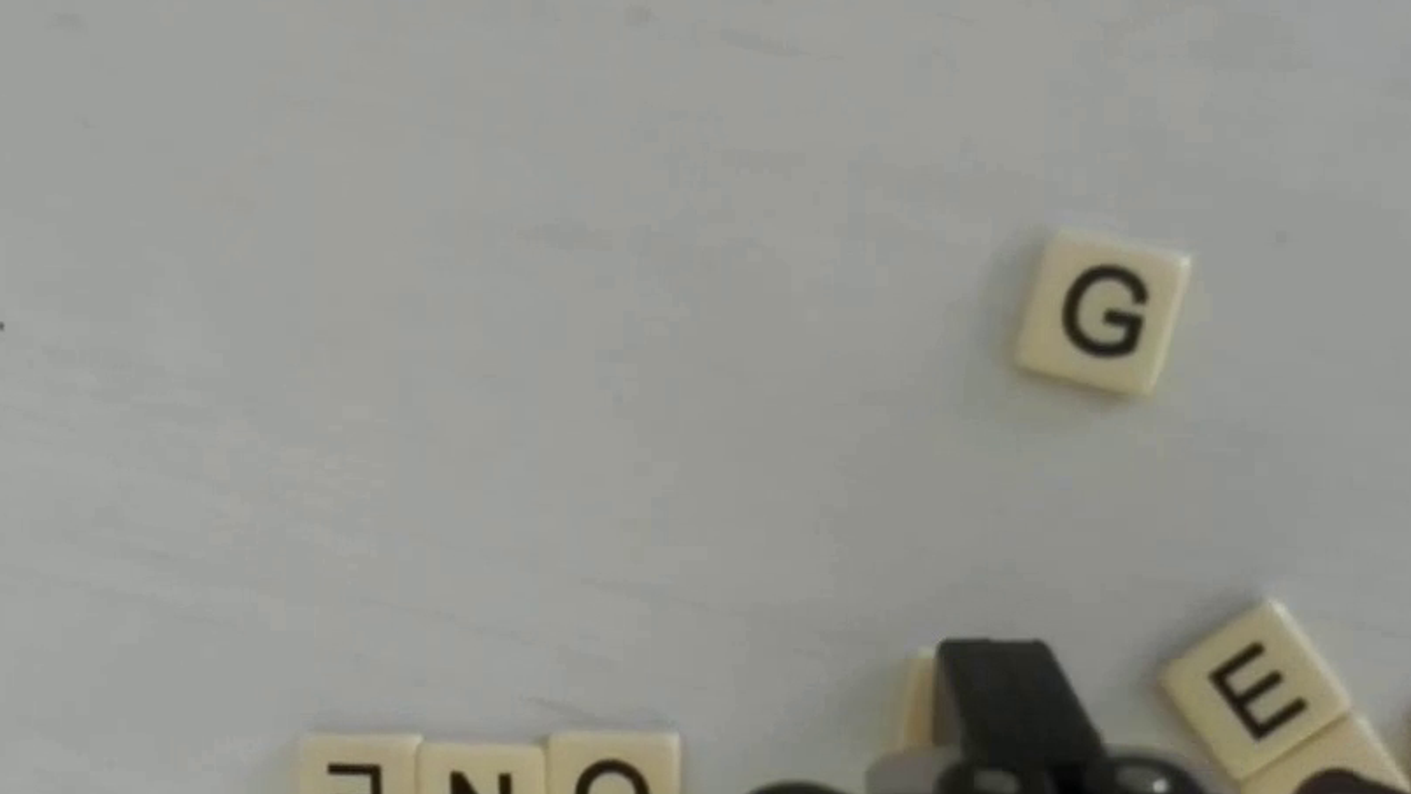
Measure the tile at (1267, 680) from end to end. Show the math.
True size ≈ 1.9 cm
Opposite edges: (1195, 729), (1316, 649)
Size in pixels = √((1316 − 1195)² + (729 − 649)²) = 145 px
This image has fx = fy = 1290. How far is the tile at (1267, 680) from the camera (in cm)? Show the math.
Distance from the camera = focal length × true size ÷ size in pixels = 1290 × 1.9 ÷ 145 = 16.9 cm
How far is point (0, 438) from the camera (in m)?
0.19
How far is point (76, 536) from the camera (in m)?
0.19
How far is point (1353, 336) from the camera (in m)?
0.17
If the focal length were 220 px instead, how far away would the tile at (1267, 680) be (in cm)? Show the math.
Distance from the camera = focal length × true size ÷ size in pixels = 220 × 1.9 ÷ 145 = 2.9 cm
